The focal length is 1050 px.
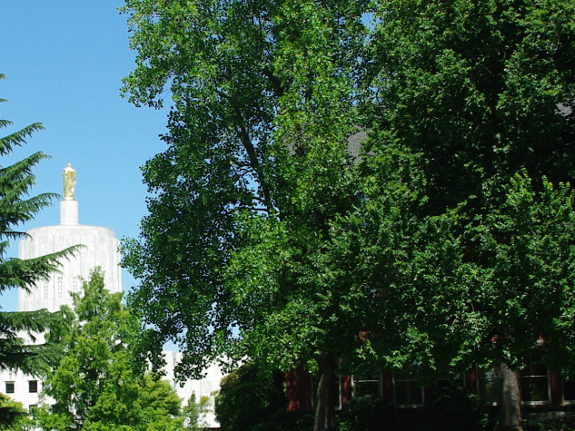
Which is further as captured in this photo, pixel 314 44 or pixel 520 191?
pixel 314 44

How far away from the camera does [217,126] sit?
33.2 meters

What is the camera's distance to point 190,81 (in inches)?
1299

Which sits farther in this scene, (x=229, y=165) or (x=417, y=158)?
(x=229, y=165)

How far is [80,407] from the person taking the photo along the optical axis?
45.3 metres

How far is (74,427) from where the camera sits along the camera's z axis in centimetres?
4547

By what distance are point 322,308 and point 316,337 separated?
37.7 inches

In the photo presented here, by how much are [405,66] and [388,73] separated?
363 centimetres

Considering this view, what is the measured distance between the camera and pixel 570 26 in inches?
929

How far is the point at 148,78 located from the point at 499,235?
13.3 meters

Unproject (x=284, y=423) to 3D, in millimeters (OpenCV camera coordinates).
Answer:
(-158, 8648, 44037)

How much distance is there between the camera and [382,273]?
23.8m

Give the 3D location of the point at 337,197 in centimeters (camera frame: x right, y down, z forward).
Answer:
(123, -45, 2822)

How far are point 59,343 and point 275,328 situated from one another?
17.5 metres

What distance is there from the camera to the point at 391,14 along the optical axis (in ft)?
94.9

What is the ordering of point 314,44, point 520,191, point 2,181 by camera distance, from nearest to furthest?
point 520,191
point 314,44
point 2,181

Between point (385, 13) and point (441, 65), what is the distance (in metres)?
5.02

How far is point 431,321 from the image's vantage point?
2348 centimetres

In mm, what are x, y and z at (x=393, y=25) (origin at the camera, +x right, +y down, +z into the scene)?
(2556, -4746, 27707)

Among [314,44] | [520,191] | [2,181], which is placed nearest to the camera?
[520,191]

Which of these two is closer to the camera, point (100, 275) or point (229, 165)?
point (229, 165)

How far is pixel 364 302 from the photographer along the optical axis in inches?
942

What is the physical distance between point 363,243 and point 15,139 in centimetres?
2218
